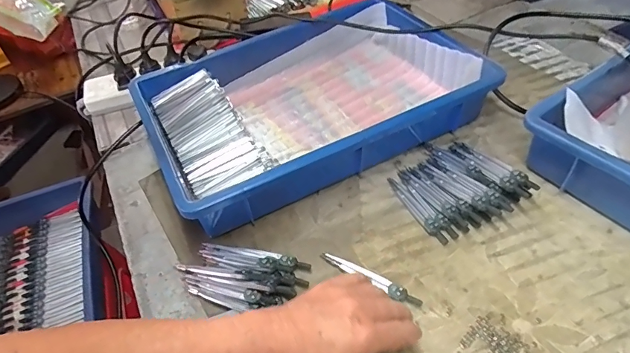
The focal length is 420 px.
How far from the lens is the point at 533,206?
1.585ft

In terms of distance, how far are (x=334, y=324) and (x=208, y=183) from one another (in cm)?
26.2

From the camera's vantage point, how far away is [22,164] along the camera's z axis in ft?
4.921

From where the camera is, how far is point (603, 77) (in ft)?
1.690

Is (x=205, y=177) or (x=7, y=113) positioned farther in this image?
(x=7, y=113)

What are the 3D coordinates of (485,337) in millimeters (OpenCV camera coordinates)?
(155, 147, 386)

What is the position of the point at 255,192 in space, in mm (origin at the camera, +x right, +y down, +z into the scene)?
(-63, 17, 440)

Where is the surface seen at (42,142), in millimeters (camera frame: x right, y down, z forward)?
(-1035, -130, 1526)

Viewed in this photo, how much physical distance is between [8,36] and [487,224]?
0.996m

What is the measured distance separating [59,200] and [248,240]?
42.2 centimetres

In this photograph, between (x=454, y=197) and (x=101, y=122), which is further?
(x=101, y=122)

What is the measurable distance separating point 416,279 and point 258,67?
1.334 feet

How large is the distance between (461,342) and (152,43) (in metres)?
0.671

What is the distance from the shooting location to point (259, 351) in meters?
0.292

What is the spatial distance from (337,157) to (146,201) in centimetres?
25.3

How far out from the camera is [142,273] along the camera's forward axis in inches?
17.75

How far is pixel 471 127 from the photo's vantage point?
1.906 ft

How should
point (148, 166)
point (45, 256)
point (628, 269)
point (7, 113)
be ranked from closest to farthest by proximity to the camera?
point (628, 269), point (148, 166), point (45, 256), point (7, 113)

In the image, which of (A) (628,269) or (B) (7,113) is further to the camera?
(B) (7,113)

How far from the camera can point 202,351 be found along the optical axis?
29.0 centimetres

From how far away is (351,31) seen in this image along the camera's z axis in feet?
2.272

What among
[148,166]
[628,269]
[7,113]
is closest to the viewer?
[628,269]

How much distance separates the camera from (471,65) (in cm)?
54.4
